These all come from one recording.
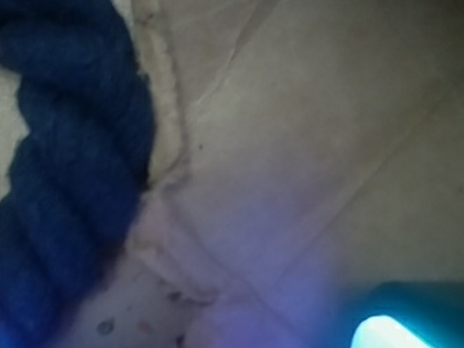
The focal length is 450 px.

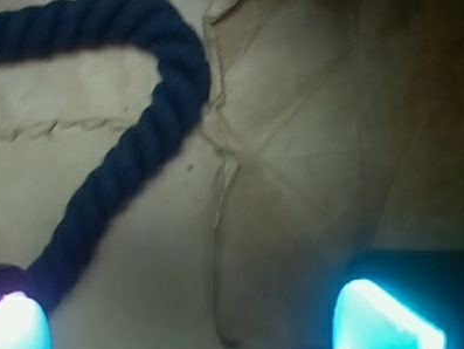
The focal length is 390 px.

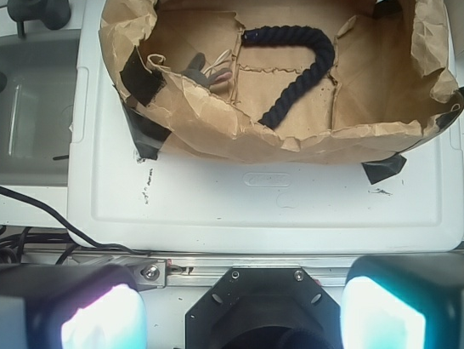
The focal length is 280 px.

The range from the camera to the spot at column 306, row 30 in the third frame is 29.0 cm.
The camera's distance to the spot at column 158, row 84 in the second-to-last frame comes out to 13.1 cm.
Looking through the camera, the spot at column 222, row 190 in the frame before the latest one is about 14.5 cm away.
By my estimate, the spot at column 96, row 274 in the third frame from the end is 6.7 cm from the camera.
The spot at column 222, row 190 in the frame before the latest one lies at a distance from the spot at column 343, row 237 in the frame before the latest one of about 4.8 cm.
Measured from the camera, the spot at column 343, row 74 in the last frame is 29.4 cm away.
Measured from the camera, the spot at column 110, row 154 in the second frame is 13.4 cm away.
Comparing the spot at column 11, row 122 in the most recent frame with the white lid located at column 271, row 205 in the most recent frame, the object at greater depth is the spot at column 11, row 122 in the most recent frame.
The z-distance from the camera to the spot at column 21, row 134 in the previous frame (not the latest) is 13.6 cm.
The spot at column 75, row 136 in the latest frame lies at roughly 29.1 cm from the camera.
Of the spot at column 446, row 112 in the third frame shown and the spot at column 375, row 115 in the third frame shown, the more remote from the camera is the spot at column 375, row 115 in the third frame shown.
